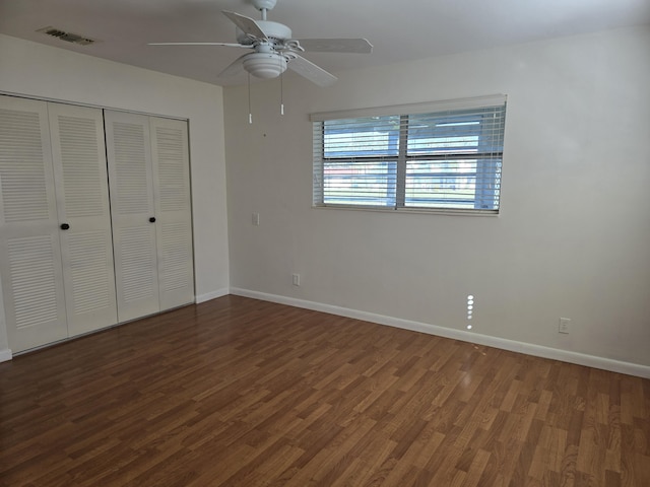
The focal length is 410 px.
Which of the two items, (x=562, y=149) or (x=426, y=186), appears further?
(x=426, y=186)

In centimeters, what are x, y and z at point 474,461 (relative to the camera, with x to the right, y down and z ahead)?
(77, 112, 212)

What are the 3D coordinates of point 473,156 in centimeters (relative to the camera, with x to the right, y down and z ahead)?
(125, -73, 346)

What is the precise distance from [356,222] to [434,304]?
108 centimetres

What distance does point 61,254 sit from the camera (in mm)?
3529

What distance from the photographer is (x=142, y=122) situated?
13.3 feet

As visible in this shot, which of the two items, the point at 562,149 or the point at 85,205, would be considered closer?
the point at 562,149

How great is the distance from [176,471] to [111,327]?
2.36m

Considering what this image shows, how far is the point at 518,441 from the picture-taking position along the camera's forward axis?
2.28 metres

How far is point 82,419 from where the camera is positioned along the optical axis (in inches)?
97.1

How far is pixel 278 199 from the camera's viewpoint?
460 centimetres

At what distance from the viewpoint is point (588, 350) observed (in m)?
3.18

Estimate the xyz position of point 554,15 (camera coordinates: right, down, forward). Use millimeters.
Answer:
(1443, -1436, 2605)

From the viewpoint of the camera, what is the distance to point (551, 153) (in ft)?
10.3

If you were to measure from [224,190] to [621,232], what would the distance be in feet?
12.9

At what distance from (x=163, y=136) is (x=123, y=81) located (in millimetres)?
617

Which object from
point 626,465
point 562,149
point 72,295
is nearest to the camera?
point 626,465

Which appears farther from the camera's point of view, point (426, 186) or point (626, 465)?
point (426, 186)

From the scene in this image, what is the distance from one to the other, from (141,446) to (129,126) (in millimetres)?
2937

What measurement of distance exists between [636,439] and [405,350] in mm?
1591

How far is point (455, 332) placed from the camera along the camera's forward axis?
12.2 ft

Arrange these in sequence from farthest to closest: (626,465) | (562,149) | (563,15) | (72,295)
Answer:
(72,295) → (562,149) → (563,15) → (626,465)

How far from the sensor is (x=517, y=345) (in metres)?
3.44
